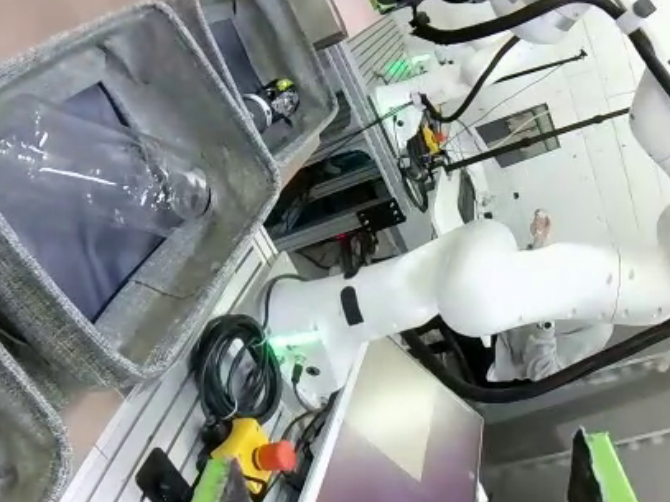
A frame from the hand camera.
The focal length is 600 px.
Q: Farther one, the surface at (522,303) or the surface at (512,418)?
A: surface at (512,418)
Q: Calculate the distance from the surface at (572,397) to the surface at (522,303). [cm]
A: 306.5
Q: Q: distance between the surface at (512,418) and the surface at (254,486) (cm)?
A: 319.2
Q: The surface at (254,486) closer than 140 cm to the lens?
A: yes
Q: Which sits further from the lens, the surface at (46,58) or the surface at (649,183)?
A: surface at (649,183)
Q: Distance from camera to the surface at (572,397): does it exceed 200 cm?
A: yes
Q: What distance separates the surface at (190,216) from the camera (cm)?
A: 58.3
